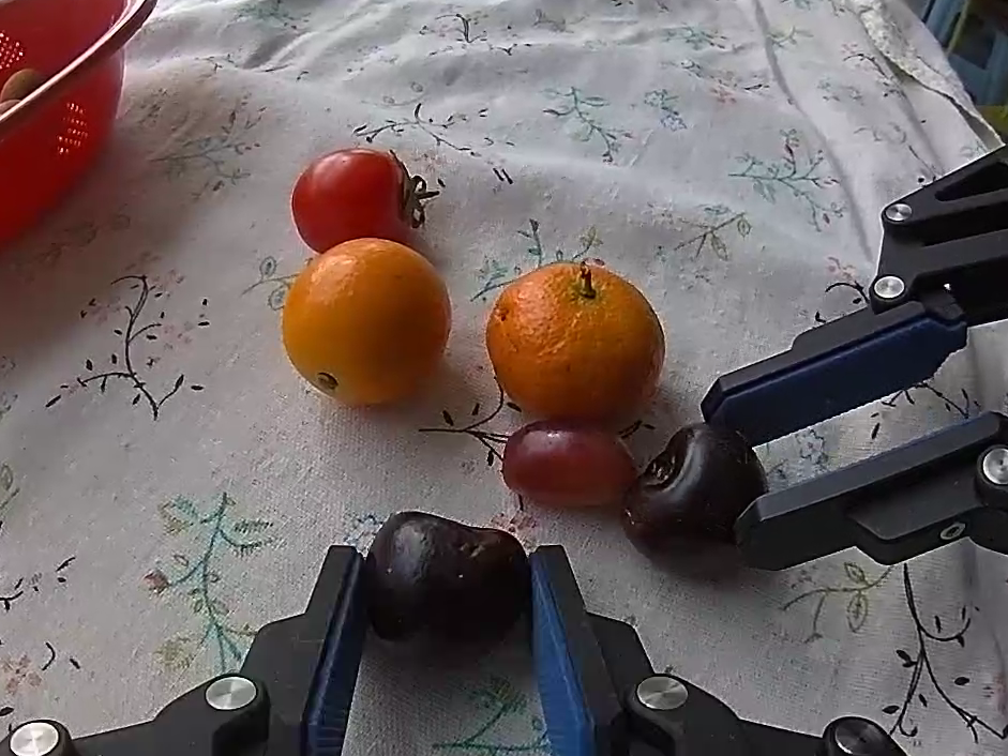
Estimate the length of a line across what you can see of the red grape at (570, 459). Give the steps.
True span ≈ 2.0 cm
Edges: (562, 509), (576, 426)
Apparent span = √((576 − 562)² + (509 − 426)²) = 84 px
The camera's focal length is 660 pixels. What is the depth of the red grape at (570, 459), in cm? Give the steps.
Distance from the camera = focal length × true span / apparent span = 660 × 2.0 / 84 = 15.7 cm
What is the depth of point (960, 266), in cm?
11.2
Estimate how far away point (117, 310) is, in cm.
19.9
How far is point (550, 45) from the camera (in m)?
0.288
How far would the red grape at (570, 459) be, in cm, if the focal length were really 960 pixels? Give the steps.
Distance from the camera = focal length × true span / apparent span = 960 × 2.0 / 84 = 22.9 cm
